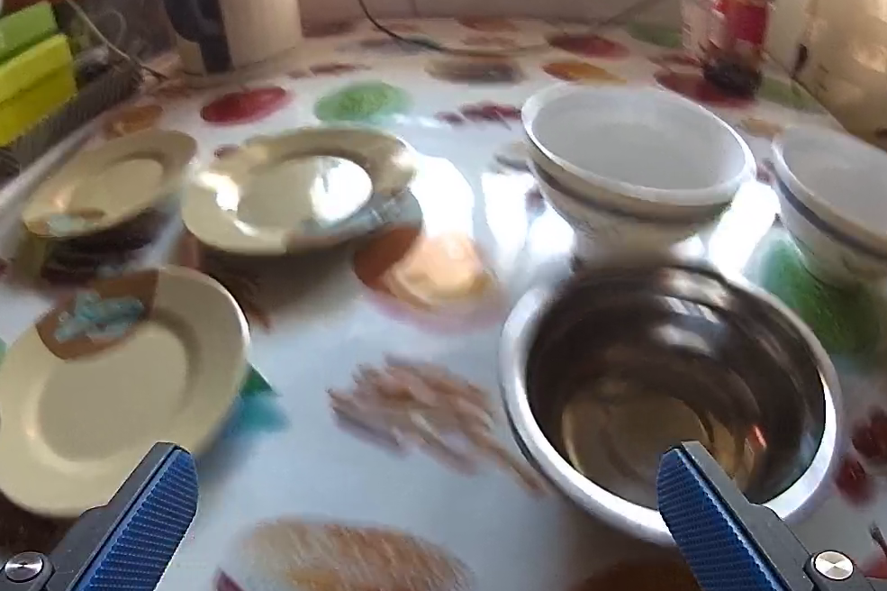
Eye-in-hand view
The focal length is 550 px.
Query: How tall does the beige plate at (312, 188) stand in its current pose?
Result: Its top is 1.7 centimeters up.
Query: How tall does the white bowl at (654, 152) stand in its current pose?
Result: I'd say 7.0 centimeters.
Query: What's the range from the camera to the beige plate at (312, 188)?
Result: I'd say 33.6 centimeters.
